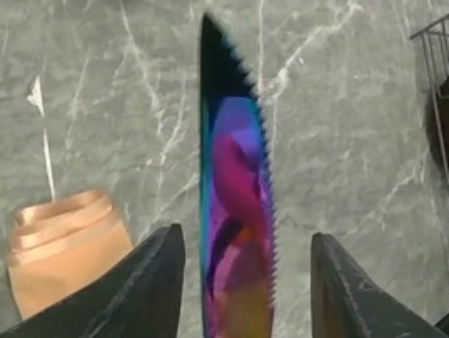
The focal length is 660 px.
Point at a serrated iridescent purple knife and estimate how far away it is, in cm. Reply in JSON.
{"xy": [234, 159], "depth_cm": 14.4}
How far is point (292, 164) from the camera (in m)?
0.593
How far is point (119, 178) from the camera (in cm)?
47.8
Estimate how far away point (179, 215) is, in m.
0.508
